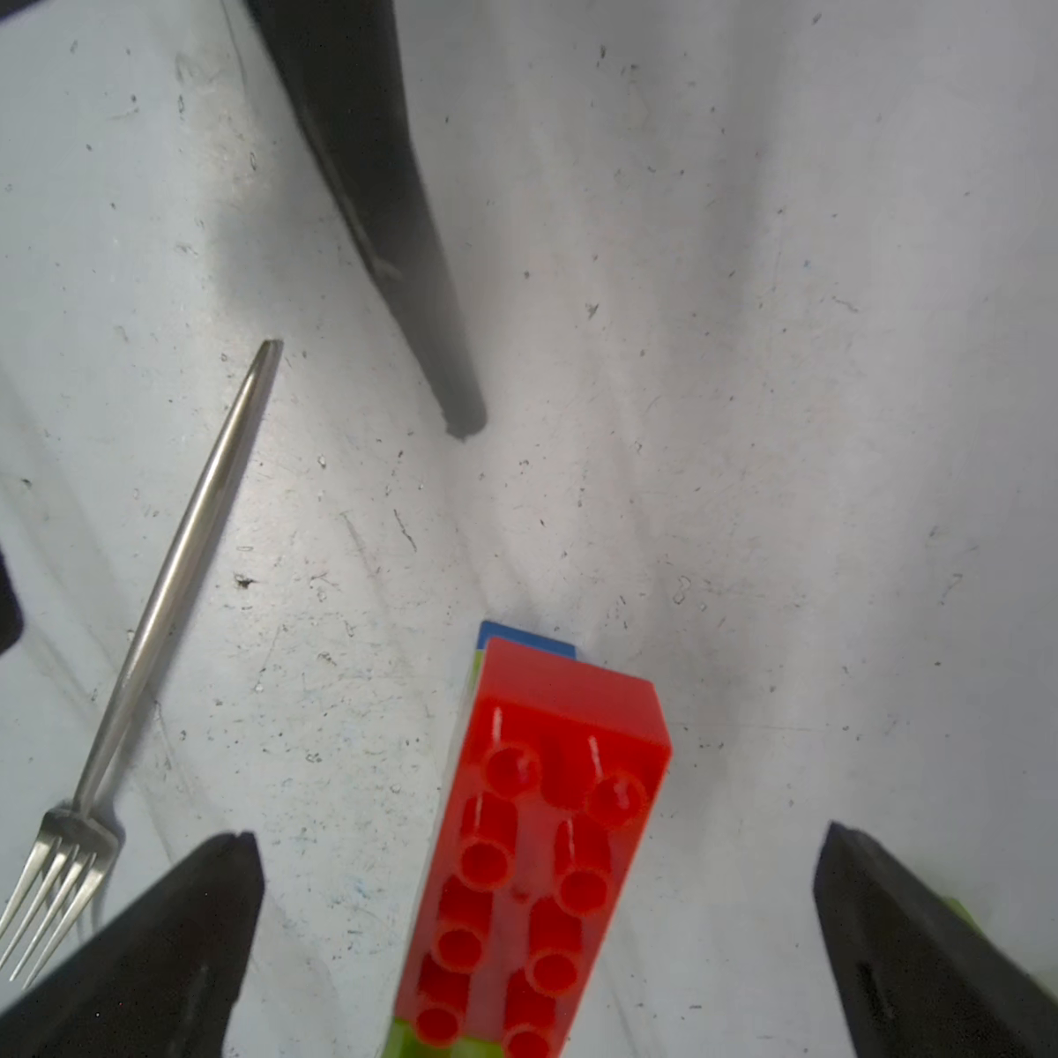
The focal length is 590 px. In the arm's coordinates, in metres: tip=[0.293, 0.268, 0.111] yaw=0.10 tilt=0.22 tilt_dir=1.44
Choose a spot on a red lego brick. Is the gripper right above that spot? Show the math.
Red lego brick: at (566, 740)
Where the gripper would land: (537, 844)
Error right in the picture ≈ 0.005 m
Error up in the picture ≈ 0.018 m
Picture right, in the arm's axes = (cos(yaw), sin(yaw)) = (cos(0.10), sin(0.10)) = (0.995, 0.100)
Picture up, in the arm's axes = (-sin(yaw), cos(yaw)) = (-0.100, 0.995)
Move = error right × picture right + error up × picture up = 0.005 × (0.995, 0.100) + 0.018 × (-0.100, 0.995) = (0.003, 0.018) m
Target = tip + move = (0.293, 0.268) + (0.003, 0.018) = (0.296, 0.286) m
Distance to move = √(0.003² + 0.018²) = 0.018 m
Lined up (within 0.02 m)? 0.018 < 0.02, so yes
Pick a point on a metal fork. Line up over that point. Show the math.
Metal fork: at (78, 846)
Where the gripper would land: (537, 844)
Error right in the picture ≈ -0.156 m
Error up in the picture ≈ -0.080 m
Picture right, in the arm's axes = (cos(yaw), sin(yaw)) = (cos(0.10), sin(0.10)) = (0.995, 0.100)
Picture up, in the arm's axes = (-sin(yaw), cos(yaw)) = (-0.100, 0.995)
Move = error right × picture right + error up × picture up = -0.156 × (0.995, 0.100) + (-0.080) × (-0.100, 0.995) = (-0.147, -0.095) m
Target = tip + move = (0.293, 0.268) + (-0.147, -0.095) = (0.146, 0.173) m
Distance to move = √((-0.147)² + (-0.095)²) = 0.175 m
Lined up before moving (within 0.02 m)? 0.175 ≥ 0.02, so no
